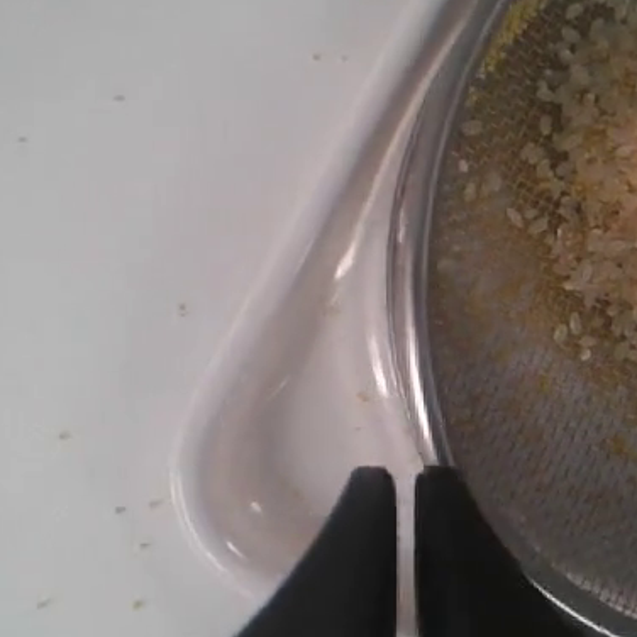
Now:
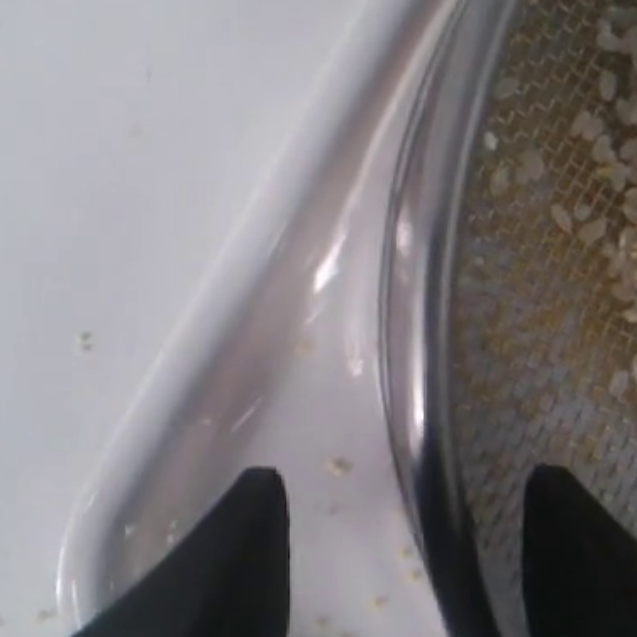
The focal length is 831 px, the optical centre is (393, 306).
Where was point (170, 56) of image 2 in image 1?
[239, 115]
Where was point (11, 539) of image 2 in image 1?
[132, 450]
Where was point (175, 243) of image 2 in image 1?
[242, 243]
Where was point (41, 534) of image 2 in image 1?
[152, 447]
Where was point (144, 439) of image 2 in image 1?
[222, 381]
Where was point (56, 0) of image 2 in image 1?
[164, 81]
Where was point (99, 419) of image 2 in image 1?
[191, 366]
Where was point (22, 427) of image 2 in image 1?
[140, 371]
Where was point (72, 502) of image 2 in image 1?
[173, 425]
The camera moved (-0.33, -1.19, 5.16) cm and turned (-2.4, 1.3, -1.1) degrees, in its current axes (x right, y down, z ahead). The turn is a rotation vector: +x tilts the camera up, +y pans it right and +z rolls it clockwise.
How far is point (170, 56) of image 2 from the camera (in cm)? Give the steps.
Match in image 1: (239, 115)
Lens distortion: small
Corrected for the turn = (239, 115) rotated by (2.4, -1.3, 1.1) degrees = (222, 74)
Disparity in x = 222 - 170 = 52 px
Pixels from centre = 222 - 393 = -171 px
Depth = (focal length · move right - pixels from centre · move ahead) / disparity = (831 · (-0.33) - (-171) · 5.16) / 52 = (-274.23 - (-882.36)) / 52 = 608.13 / 52 = 11.7 cm
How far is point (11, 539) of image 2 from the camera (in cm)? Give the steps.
Match in image 1: (132, 450)
Lens distortion: small
Corrected for the turn = (132, 450) rotated by (2.4, -1.3, 1.1) degrees = (110, 410)
Disparity in y = 410 - 539 = -129 px
Pixels from centre = 410 - 306 = 104 px
Depth = (focal length · move down - pixels from centre · move ahead) / disparity = (831 · (-1.19) - 104 · 5.16) / (-129) = (-988.89 - 536.64) / (-129) = -1525.53 / (-129) = 11.8 cm
